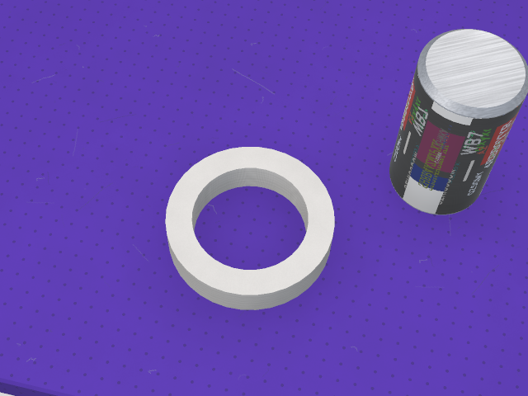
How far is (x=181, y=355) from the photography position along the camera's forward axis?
0.53 metres

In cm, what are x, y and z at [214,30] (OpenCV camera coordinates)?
(-3.9, -13.0, 66.6)

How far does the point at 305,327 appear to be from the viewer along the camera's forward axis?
544 mm

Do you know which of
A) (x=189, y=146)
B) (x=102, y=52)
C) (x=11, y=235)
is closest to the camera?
(x=11, y=235)

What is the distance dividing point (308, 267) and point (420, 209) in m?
0.10

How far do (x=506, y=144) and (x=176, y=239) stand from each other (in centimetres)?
25.1

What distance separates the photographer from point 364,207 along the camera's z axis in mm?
589

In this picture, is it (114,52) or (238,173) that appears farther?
(114,52)

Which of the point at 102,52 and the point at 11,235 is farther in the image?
the point at 102,52

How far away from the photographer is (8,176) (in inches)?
23.46

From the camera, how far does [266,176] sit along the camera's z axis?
0.58m

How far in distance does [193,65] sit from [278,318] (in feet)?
0.70

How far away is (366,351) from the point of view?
1.760 ft

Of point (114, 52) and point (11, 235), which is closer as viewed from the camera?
point (11, 235)

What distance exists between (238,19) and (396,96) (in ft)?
0.46

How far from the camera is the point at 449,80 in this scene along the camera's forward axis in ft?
1.61

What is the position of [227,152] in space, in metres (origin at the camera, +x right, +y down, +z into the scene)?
(-0.025, -0.031, 0.581)

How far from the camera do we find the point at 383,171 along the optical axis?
0.60 metres

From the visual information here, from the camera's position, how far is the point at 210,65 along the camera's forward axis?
0.65 meters

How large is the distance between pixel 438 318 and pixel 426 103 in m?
0.14

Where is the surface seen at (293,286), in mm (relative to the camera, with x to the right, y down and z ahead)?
(18, 56, 536)

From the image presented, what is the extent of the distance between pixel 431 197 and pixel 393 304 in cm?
7.6

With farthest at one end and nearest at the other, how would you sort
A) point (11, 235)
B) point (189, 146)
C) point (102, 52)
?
point (102, 52)
point (189, 146)
point (11, 235)
